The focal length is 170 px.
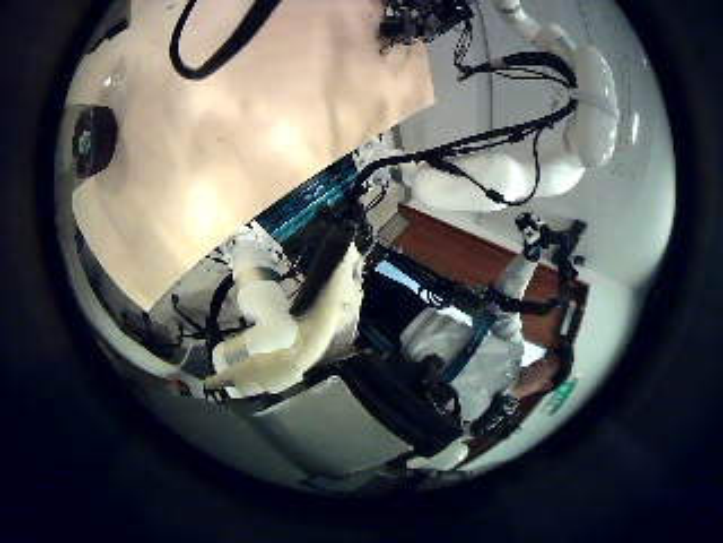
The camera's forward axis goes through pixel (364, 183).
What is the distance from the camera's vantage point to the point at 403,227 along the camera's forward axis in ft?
5.979

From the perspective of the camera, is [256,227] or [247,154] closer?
[247,154]

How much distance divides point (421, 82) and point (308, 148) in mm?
497

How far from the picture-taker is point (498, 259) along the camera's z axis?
1.127 meters

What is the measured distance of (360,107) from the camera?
0.434 metres

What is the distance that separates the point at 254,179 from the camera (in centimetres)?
31.4

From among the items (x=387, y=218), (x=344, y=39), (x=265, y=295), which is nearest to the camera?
(x=265, y=295)

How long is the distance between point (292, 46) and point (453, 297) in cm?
92.3

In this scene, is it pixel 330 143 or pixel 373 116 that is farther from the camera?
pixel 373 116

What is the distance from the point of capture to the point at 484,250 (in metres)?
1.244

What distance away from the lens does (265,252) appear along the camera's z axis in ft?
1.184

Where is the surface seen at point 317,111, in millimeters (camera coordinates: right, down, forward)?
(-106, -164, 364)

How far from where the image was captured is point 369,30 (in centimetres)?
37.3

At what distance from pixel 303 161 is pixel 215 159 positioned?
187 mm

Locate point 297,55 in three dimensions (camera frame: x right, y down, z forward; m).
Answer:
(-0.141, -0.272, 0.292)

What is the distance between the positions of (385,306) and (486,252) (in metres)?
1.129

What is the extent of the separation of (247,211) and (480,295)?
30.14 inches

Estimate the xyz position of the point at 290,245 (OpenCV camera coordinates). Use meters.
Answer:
(-0.220, 0.183, 0.470)

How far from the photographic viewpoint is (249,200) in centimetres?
31.7

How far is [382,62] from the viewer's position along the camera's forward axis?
1.430ft

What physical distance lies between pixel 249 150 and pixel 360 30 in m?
0.411

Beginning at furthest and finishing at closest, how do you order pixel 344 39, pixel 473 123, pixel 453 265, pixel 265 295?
pixel 453 265 > pixel 473 123 > pixel 344 39 > pixel 265 295

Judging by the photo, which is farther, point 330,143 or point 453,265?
point 453,265
